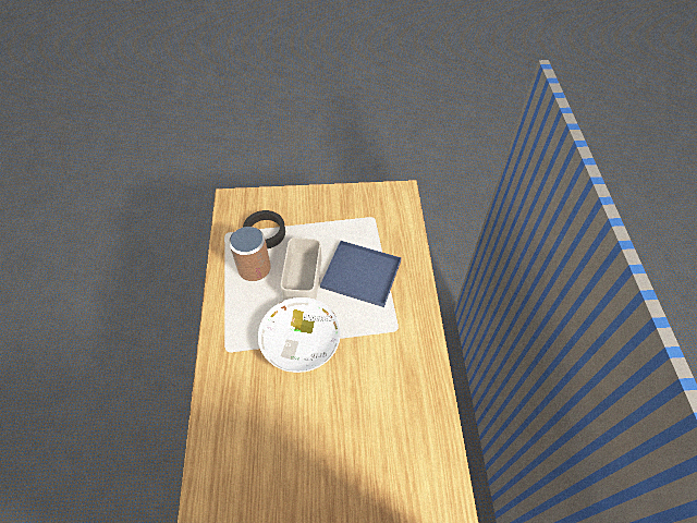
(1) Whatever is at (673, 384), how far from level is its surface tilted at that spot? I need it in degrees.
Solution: 90°
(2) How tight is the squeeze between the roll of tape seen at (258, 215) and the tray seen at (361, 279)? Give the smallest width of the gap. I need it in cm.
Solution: 13.0 cm
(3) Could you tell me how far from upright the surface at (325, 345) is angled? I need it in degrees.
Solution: 60°
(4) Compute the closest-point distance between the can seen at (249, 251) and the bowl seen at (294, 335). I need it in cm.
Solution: 9.5 cm
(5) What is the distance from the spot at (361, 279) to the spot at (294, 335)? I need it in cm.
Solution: 19.5 cm
